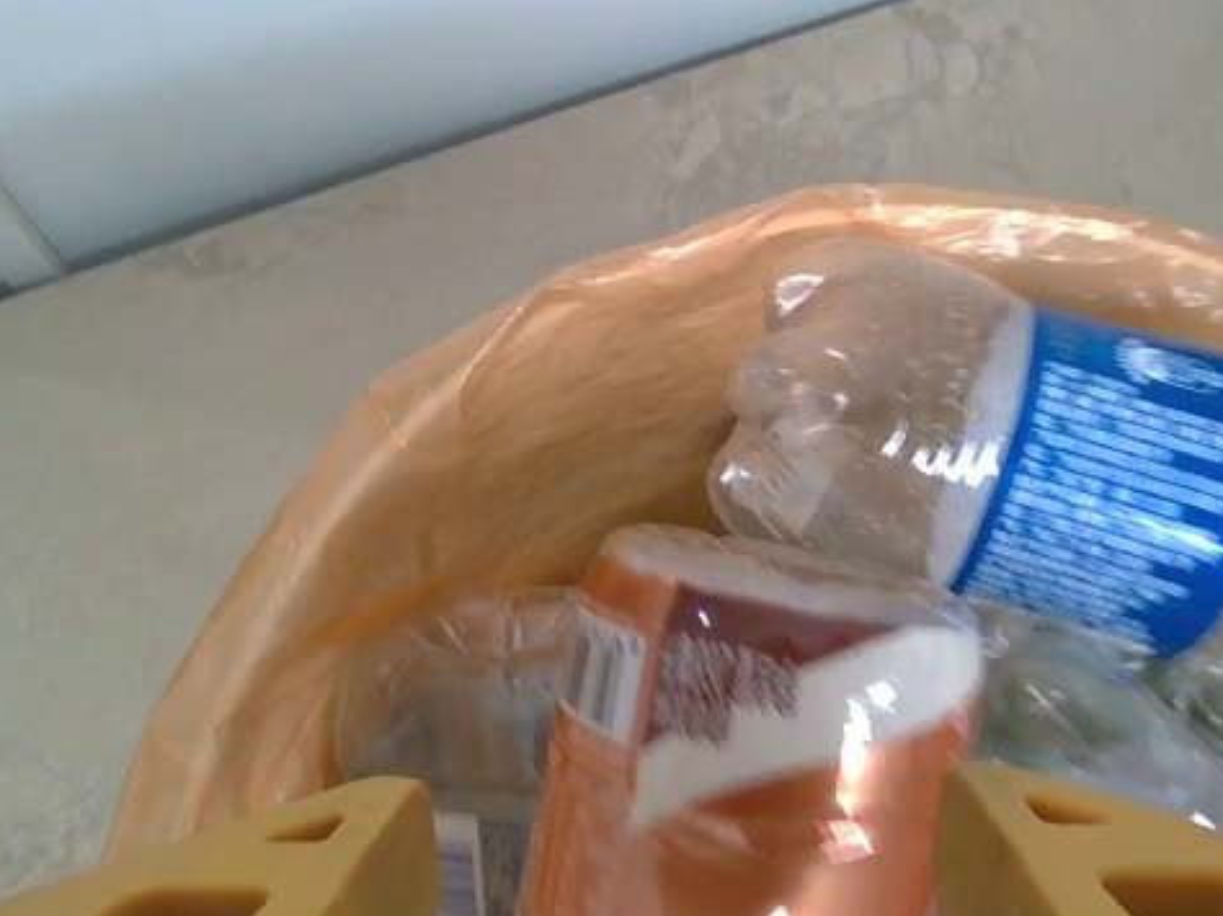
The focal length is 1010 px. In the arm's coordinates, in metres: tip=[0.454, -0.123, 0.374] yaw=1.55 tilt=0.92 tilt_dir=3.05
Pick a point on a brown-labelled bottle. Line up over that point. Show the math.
Brown-labelled bottle: at (744, 865)
Spot straight below the gripper: (653, 839)
Error right in the image ≈ 0.010 m
Error up in the image ≈ -0.003 m
Image right, in the arm's axes = (cos(yaw), sin(yaw)) = (cos(1.55), sin(1.55)) = (0.021, 1.000)
Image up, in the arm's axes = (-sin(yaw), cos(yaw)) = (-1.000, 0.021)
Move = error right · image right + error up · image up = 0.010 · (0.021, 1.000) + (-0.003) · (-1.000, 0.021) = (0.003, 0.010) m
Goal = tip + move = (0.454, -0.123) + (0.003, 0.010) = (0.457, -0.113) m
Distance to move = √(0.003² + 0.010²) = 0.010 m
Lined up already (within 0.02 m)? 0.010 < 0.02, so yes
